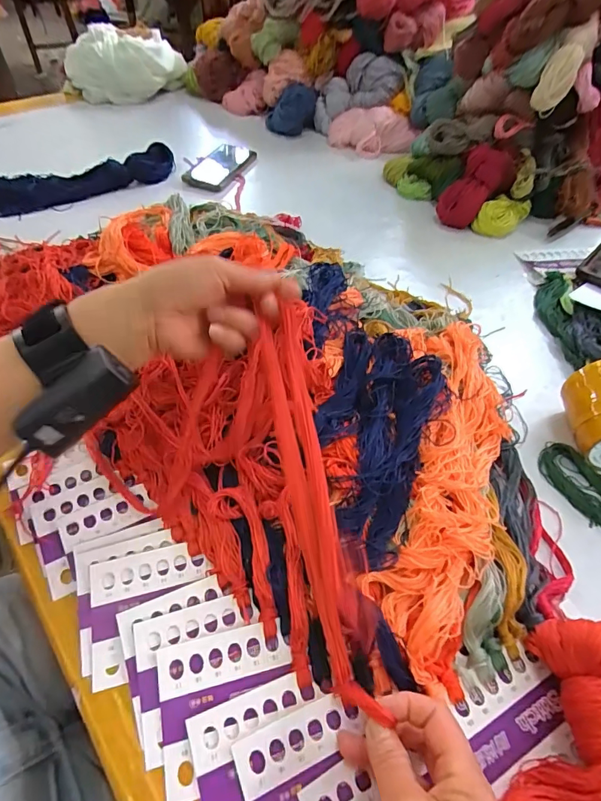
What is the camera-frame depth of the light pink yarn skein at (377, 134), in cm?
83.2
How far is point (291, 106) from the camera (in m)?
0.826
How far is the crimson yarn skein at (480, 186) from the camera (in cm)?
68.3
